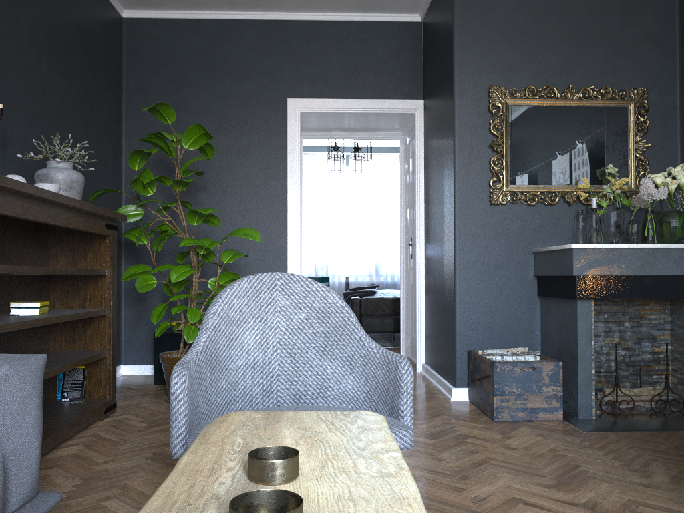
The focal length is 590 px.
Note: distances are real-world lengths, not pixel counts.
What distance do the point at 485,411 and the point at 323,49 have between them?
127 inches

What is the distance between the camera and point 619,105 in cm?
386

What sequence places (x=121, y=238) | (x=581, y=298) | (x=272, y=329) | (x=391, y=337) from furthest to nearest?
1. (x=391, y=337)
2. (x=121, y=238)
3. (x=581, y=298)
4. (x=272, y=329)

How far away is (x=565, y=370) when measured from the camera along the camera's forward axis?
11.3 feet

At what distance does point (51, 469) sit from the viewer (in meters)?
2.45

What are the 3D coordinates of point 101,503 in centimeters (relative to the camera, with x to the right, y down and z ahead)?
(-84, 84, 208)

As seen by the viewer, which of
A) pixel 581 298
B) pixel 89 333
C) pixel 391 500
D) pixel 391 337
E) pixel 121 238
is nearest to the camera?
pixel 391 500

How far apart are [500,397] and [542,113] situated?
1865mm

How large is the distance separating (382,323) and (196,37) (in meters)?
3.51

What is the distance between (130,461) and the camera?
2.55 metres

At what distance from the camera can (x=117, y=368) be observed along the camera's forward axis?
4.74m

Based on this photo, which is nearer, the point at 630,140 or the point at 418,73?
the point at 630,140

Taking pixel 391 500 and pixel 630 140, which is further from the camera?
pixel 630 140

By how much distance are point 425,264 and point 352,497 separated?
430 centimetres

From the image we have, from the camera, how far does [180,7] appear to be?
4.84 m

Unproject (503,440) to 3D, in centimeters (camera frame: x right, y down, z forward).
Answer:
(78, 85, 287)

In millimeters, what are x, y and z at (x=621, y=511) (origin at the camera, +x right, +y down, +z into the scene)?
(944, 829, 2001)

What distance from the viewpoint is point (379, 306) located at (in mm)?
6783

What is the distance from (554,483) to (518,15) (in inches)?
116

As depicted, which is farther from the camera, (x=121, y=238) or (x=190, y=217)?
(x=121, y=238)

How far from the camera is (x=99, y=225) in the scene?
10.6ft

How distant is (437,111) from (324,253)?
524 centimetres

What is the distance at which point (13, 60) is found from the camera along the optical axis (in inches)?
124
